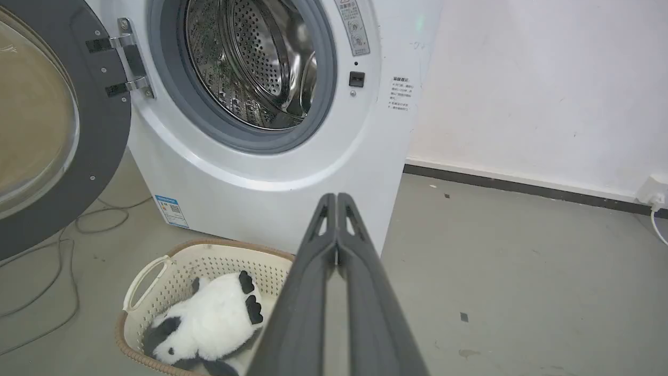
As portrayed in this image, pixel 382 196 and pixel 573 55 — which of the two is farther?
pixel 573 55

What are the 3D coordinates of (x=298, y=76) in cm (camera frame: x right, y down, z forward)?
(-10.8, -33.8, 78.7)

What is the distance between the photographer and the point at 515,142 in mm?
867

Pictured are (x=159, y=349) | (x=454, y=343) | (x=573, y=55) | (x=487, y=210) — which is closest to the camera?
(x=159, y=349)

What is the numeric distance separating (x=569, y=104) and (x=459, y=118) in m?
0.310

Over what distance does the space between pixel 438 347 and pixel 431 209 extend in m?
0.445

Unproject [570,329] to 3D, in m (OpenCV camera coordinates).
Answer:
(0.545, 0.327, 0.579)

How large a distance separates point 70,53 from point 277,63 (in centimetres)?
50.7

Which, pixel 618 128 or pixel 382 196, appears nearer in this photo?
pixel 382 196

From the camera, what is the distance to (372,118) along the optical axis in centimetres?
40.8

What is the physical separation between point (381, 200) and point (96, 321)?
0.672 m

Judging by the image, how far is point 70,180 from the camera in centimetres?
41.5

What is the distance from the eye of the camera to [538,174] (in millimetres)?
911

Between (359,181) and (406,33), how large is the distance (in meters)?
0.247

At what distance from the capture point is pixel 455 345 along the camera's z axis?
55.4 centimetres

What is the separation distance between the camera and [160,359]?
0.423 meters

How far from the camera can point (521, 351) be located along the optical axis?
0.544 meters

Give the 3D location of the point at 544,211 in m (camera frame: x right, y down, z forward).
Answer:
(0.736, 0.081, 0.900)

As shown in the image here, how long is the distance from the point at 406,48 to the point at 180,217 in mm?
676

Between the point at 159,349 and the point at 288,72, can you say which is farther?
the point at 288,72

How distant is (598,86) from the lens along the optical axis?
0.719 metres

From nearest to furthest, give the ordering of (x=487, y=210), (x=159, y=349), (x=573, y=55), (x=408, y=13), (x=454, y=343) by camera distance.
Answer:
(x=408, y=13)
(x=159, y=349)
(x=454, y=343)
(x=573, y=55)
(x=487, y=210)

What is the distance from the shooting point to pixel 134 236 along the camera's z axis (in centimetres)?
73.8
